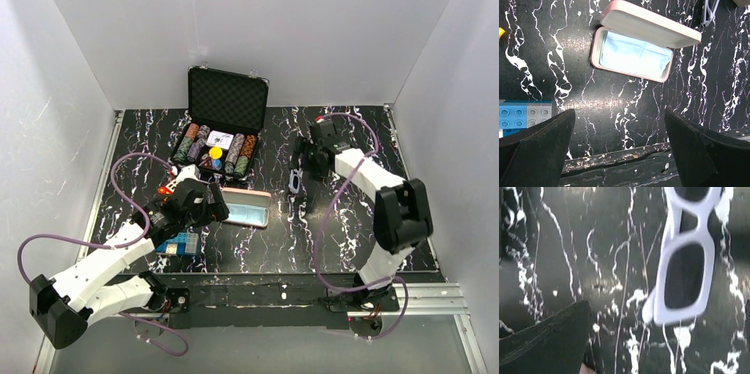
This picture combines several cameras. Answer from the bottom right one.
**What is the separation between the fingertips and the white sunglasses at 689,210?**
7.1 cm

